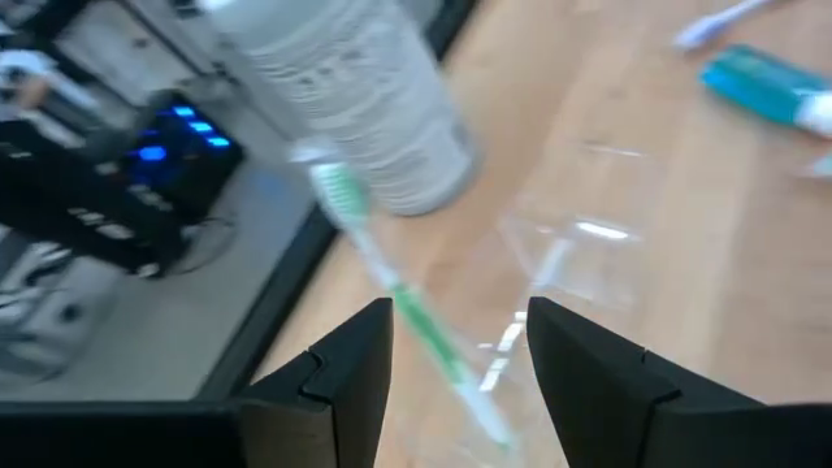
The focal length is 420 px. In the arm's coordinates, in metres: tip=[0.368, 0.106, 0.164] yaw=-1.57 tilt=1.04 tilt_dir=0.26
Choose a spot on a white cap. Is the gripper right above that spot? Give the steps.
White cap: at (810, 109)
Where the gripper would land: (561, 437)
Error right in the image ≈ 0.180 m
Error up in the image ≈ 0.159 m
Image right, in the arm's axes = (cos(yaw), sin(yaw)) = (cos(-1.57), sin(-1.57)) = (0.001, -1.000)
Image up, in the arm's axes = (-sin(yaw), cos(yaw)) = (1.000, 0.001)
Move = error right × image right + error up × image up = 0.180 × (0.001, -1.000) + 0.159 × (1.000, 0.001) = (0.159, -0.180) m
New position = tip + move = (0.368, 0.106) + (0.159, -0.180) = (0.527, -0.074) m
Distance to move = √(0.159² + (-0.180)²) = 0.240 m
Lined up (within 0.02 m)? 0.240 ≥ 0.02, so no
